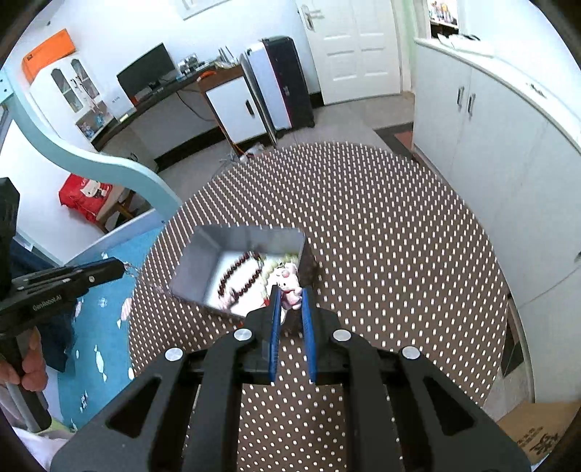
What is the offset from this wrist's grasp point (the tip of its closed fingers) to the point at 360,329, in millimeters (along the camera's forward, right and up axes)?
(80, 71, -59)

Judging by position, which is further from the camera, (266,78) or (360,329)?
(266,78)

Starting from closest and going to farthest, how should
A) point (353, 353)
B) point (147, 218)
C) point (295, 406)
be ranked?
point (353, 353), point (295, 406), point (147, 218)

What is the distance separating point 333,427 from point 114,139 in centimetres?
232.0

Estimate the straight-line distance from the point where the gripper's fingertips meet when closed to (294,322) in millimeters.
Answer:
100

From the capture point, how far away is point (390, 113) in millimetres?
1520

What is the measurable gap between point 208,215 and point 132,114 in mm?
1521

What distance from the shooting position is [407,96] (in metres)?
1.628

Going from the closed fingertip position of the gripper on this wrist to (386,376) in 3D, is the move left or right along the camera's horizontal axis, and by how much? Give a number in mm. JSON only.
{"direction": "right", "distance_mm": 31}

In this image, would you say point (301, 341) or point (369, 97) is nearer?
point (301, 341)

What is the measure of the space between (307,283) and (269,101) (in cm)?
151.4

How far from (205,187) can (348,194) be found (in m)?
0.269

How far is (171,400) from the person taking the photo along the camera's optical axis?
0.142ft

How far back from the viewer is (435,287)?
0.206 metres

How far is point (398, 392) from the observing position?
53 mm

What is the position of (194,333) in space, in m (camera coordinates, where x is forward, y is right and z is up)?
(0.254, -0.127, -0.127)

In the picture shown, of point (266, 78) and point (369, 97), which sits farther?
point (369, 97)

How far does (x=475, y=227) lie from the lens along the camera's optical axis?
0.221m

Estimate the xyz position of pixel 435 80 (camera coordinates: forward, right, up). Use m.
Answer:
(0.663, 0.655, 0.708)

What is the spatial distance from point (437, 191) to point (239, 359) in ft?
1.051

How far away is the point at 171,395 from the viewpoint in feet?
0.146

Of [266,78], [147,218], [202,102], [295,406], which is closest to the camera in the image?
[295,406]

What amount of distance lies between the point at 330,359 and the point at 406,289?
188mm

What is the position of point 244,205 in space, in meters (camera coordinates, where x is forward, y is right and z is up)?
(0.348, -0.073, 0.049)

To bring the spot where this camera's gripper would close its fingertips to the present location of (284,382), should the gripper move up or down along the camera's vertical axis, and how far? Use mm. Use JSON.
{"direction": "down", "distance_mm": 116}

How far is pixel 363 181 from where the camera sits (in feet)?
1.014

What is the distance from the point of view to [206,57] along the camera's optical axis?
4.097 ft
